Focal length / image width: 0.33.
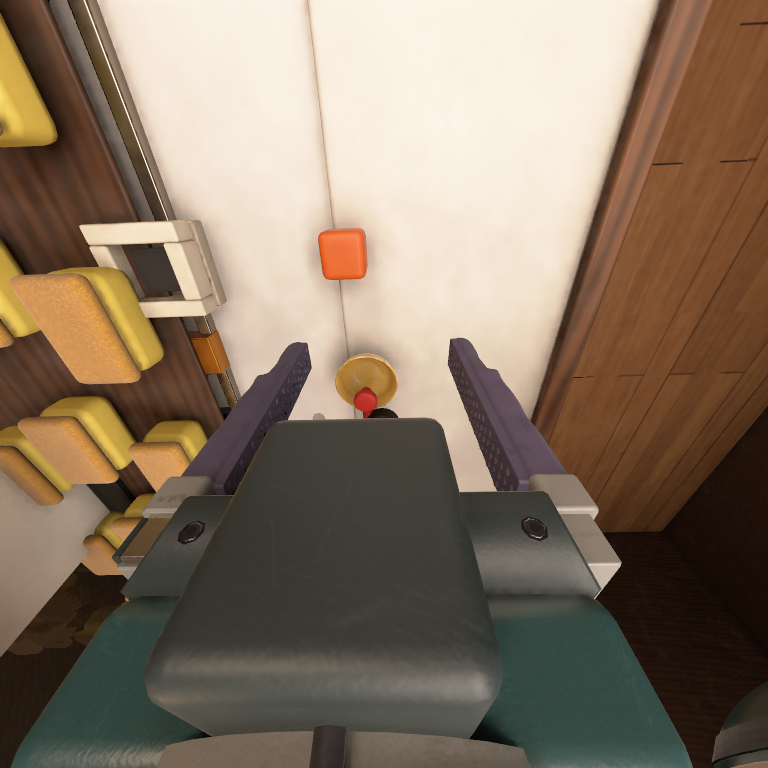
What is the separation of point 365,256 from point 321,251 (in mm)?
48

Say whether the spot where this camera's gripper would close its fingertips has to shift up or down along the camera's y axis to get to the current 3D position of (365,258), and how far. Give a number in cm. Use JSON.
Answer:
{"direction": "up", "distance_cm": 12.2}

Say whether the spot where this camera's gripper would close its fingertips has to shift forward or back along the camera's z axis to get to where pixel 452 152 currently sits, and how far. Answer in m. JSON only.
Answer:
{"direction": "forward", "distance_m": 0.135}

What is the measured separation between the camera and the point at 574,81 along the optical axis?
0.274 meters

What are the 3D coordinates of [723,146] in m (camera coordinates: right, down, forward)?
(1.200, -0.839, 1.011)

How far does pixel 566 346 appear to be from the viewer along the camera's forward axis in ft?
1.312

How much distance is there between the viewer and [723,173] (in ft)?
3.451

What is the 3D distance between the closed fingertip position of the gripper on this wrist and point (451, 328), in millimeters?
266

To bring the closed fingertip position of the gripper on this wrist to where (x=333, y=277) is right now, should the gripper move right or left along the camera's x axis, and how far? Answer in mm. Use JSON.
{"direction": "left", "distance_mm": 54}

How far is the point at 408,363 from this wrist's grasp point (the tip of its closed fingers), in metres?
0.272

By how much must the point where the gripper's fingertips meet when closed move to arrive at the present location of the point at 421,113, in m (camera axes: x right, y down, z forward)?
(0.040, -0.253, 0.118)

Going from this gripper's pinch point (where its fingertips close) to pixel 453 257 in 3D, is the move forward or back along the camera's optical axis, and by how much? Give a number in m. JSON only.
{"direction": "forward", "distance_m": 0.189}

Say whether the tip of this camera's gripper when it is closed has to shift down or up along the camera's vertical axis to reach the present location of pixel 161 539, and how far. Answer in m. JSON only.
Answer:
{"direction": "down", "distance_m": 0.048}

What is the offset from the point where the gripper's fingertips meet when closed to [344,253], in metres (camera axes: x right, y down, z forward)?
(-0.040, -0.123, 0.141)

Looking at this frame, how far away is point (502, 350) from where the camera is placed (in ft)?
1.395

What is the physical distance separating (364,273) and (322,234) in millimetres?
58

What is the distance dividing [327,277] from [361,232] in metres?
0.060

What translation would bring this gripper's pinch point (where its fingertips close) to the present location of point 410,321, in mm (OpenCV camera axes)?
(40, -70, 234)

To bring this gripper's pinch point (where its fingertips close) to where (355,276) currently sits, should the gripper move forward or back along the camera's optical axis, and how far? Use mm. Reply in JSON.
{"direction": "forward", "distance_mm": 154}

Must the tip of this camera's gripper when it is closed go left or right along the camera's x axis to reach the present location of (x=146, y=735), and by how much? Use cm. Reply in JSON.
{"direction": "left", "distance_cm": 2.5}
